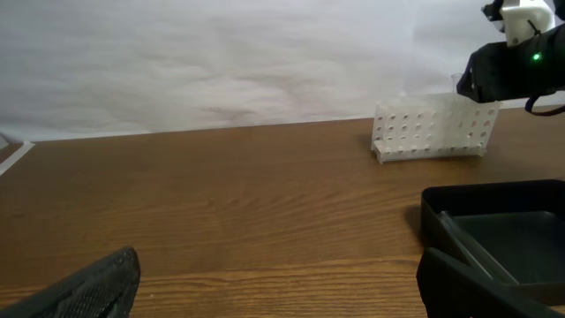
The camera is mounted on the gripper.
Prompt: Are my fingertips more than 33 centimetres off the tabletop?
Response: no

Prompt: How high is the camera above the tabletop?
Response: ~25 centimetres

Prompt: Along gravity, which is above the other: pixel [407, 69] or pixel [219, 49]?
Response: pixel [219, 49]

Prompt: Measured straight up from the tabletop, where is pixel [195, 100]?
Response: ~7 centimetres

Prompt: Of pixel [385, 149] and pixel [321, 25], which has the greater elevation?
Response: pixel [321, 25]

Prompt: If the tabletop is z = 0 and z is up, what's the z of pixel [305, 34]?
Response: ~18 centimetres

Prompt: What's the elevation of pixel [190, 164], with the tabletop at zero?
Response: ~0 centimetres

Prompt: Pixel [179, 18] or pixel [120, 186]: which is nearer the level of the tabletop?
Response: pixel [120, 186]

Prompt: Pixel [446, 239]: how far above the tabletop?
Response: ~3 centimetres

